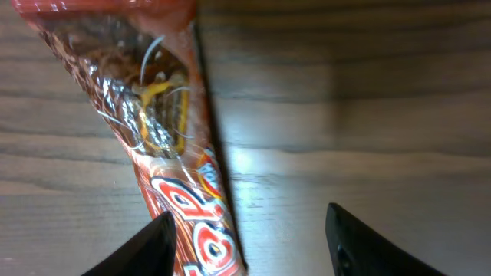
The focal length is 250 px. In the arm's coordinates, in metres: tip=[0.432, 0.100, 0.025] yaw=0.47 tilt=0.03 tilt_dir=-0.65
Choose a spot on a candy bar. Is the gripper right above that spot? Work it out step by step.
Candy bar: pixel (166, 146)
Where the gripper would land: (242, 178)
Gap right in the picture ≈ -0.031 m
Gap up in the picture ≈ 0.025 m
Picture right, in the arm's axes = (cos(yaw), sin(yaw)) = (cos(0.47), sin(0.47)) = (0.892, 0.453)
Picture up, in the arm's axes = (-sin(yaw), cos(yaw)) = (-0.453, 0.892)
Move = gap right × picture right + gap up × picture up = -0.031 × (0.892, 0.453) + 0.025 × (-0.453, 0.892) = (-0.039, 0.008) m
New position = tip + move = (0.432, 0.100) + (-0.039, 0.008) = (0.393, 0.108) m
Length of the move = √((-0.039)² + 0.008²) = 0.040 m
Lined up (within 0.02 m)? 0.040 ≥ 0.02, so no
